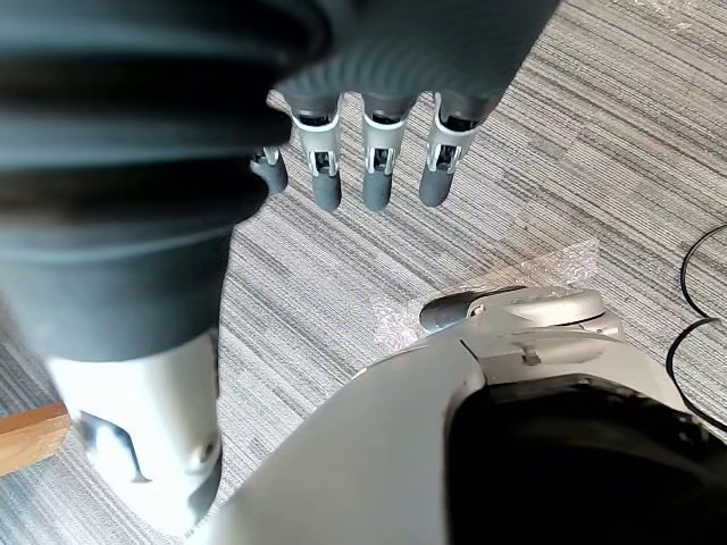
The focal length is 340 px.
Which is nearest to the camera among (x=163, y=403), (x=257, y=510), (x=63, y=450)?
(x=163, y=403)

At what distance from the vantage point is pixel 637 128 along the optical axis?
0.609 meters

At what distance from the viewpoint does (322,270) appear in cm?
67.4

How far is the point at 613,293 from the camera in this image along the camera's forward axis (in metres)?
0.589

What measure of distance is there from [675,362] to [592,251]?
0.754 feet

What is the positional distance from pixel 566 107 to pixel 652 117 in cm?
14.9

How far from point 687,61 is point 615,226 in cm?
34.5

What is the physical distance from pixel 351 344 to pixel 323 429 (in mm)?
550

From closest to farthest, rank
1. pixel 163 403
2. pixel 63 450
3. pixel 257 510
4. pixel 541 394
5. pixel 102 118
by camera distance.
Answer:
pixel 102 118
pixel 163 403
pixel 257 510
pixel 541 394
pixel 63 450

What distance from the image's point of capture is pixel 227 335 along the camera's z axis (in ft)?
2.265

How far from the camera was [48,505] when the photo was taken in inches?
29.51

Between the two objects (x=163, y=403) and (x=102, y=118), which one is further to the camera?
(x=163, y=403)

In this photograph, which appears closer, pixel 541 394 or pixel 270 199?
pixel 541 394

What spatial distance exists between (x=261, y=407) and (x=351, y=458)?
0.630 meters

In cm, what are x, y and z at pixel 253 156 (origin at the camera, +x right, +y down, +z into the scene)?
(-1.7, -2.2, 5.9)

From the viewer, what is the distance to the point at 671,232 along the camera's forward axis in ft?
1.919

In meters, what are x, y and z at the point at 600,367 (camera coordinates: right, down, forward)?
(0.128, 0.042, 0.179)

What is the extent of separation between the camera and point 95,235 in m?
0.045

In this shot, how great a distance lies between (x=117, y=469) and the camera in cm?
6.4

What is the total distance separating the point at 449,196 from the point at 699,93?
1.575 ft

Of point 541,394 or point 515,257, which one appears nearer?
point 541,394

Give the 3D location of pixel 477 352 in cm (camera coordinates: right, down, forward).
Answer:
(6.2, 3.4, 17.3)

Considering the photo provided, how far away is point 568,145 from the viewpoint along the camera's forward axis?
0.623 m
